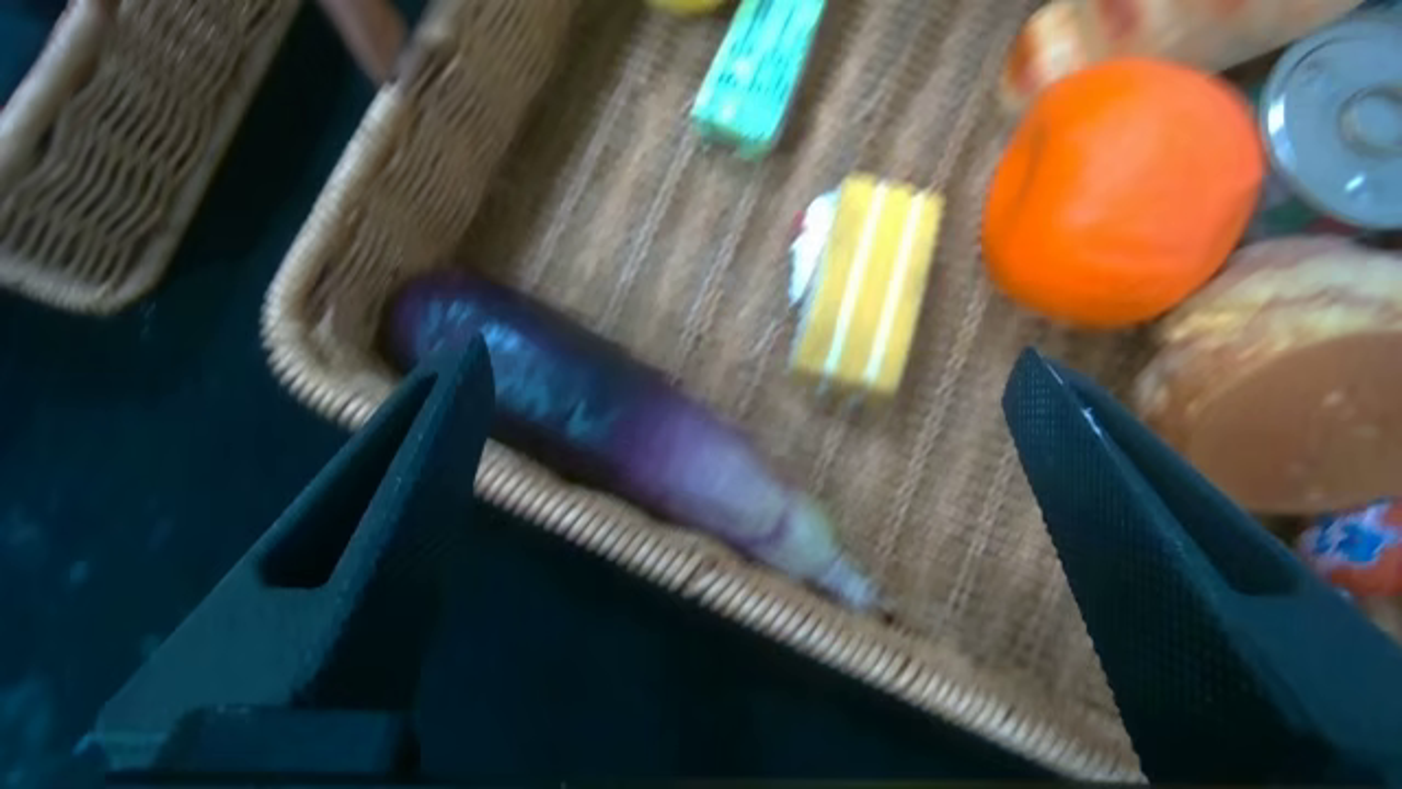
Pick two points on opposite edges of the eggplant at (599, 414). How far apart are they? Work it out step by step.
Real size ≈ 15.3 cm
Edge pixels: (393, 300), (843, 550)
Size in the image = √((843 - 393)² + (550 - 300)²) = 515 px
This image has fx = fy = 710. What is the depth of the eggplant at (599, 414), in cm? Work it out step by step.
Depth = focal length × real size / size in the image = 710 × 15.3 / 515 = 21.1 cm
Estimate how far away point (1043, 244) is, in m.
0.20
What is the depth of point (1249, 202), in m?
0.19
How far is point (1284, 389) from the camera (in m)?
0.19
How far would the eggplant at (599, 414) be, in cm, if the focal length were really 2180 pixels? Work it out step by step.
Depth = focal length × real size / size in the image = 2180 × 15.3 / 515 = 64.8 cm
